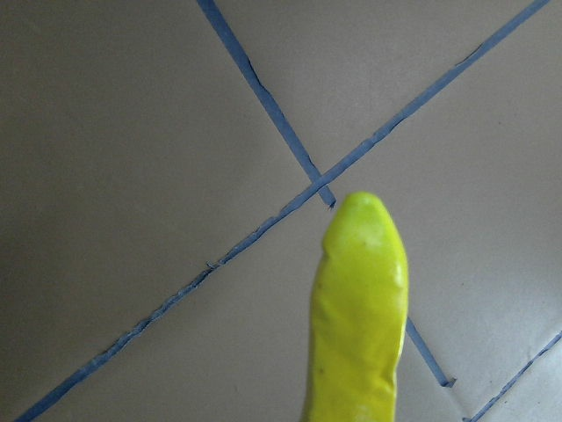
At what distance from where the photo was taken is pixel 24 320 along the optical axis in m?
0.28

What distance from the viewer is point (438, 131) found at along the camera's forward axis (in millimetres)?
368

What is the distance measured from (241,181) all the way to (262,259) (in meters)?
0.07

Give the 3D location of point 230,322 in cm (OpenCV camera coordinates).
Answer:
(-4.3, 9.1, 34.2)

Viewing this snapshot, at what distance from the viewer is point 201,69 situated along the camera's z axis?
0.28 m

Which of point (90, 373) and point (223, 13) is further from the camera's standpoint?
point (90, 373)

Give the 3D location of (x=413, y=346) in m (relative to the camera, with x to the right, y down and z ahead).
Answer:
(0.139, 0.141, 0.432)

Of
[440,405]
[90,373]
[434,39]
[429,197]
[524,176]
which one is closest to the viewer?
[90,373]

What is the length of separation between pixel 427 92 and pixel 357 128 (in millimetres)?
73

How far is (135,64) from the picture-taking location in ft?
0.87

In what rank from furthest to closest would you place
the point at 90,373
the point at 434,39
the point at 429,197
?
the point at 429,197 → the point at 434,39 → the point at 90,373

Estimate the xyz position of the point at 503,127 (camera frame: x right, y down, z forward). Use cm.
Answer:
(21.6, -8.4, 39.6)

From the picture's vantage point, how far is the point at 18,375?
289mm

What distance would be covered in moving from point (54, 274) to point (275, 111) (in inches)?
7.66

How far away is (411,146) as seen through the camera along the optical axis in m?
0.36

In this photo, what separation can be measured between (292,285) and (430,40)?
0.776 feet

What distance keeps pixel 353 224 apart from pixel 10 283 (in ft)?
0.79

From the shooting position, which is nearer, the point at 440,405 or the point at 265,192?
the point at 265,192

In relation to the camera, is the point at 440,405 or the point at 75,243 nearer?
the point at 75,243

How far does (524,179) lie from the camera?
0.43 m

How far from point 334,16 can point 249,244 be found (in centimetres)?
18.6

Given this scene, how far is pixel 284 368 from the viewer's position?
378mm

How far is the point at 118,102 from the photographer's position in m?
0.27
